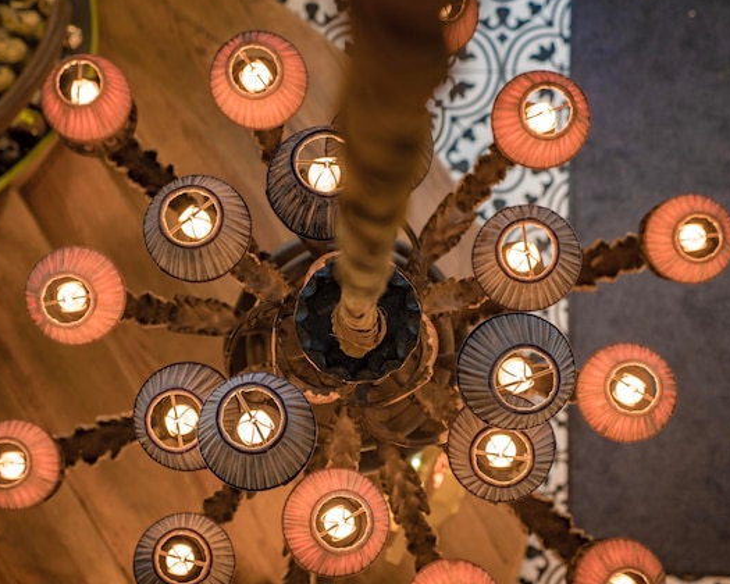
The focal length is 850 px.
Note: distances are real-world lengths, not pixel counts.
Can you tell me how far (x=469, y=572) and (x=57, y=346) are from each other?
142 centimetres

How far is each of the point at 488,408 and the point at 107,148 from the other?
0.75 meters

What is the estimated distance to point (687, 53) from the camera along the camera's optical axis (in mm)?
2823

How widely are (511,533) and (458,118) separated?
1.32 metres

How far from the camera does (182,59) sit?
228cm

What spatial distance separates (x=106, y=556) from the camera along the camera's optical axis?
216 cm

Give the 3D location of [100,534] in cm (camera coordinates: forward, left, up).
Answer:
(220, 69, -63)

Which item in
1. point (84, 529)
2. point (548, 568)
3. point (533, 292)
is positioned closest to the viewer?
point (533, 292)

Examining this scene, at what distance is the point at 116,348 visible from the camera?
7.36ft

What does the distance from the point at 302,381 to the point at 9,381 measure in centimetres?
135

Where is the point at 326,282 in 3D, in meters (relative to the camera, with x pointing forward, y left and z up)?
(1.12, 0.05, 0.01)

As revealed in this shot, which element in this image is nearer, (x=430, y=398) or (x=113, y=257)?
(x=430, y=398)

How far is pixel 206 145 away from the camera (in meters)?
2.27

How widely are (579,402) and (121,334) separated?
1.32 meters

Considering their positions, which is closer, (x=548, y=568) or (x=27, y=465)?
(x=27, y=465)

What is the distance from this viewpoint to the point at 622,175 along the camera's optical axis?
109 inches

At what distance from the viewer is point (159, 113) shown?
2274mm

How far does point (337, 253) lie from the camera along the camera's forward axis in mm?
1175

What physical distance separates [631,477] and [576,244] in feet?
5.46

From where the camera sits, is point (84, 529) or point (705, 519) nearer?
point (84, 529)

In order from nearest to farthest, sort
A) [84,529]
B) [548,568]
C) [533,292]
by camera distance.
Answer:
[533,292]
[84,529]
[548,568]

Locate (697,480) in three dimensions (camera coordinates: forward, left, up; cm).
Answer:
(270, -105, -59)

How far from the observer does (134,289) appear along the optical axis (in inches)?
88.8
